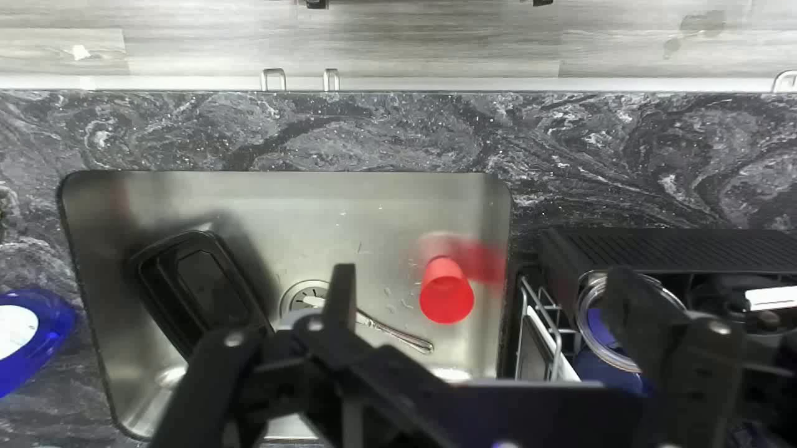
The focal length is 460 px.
Tell me how wide the red cup at 446,293 is. In meters, please.
Best guess: 0.073 m.
How far away does the red cup at 446,293 sit from the point where this was shot, in meters?
It's roughly 0.628 m from the lens.
In this picture, how far from the camera is the round metal drain at 311,288, in meters?
That's 0.734 m.
